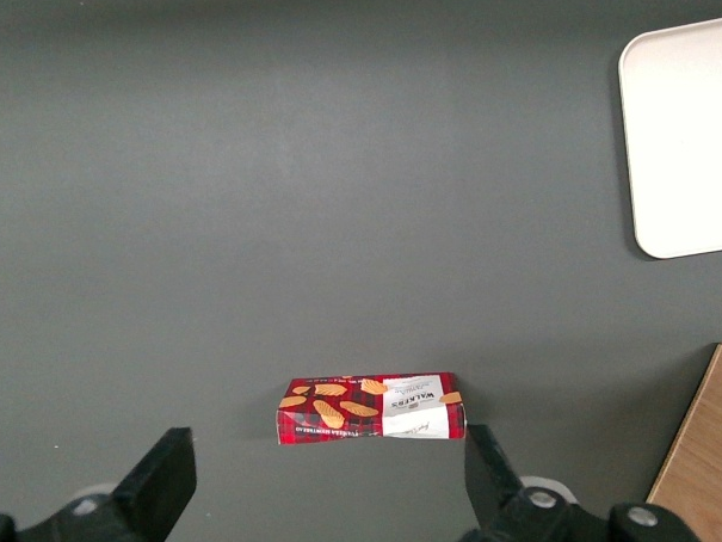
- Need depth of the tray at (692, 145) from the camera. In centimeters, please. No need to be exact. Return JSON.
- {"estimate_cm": 56}
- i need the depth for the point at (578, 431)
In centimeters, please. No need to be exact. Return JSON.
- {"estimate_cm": 60}
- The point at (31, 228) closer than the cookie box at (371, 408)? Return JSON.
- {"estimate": false}
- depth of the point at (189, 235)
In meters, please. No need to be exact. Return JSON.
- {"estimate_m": 0.61}
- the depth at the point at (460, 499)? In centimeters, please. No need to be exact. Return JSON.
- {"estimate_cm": 62}
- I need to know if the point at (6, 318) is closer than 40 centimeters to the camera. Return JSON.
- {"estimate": false}
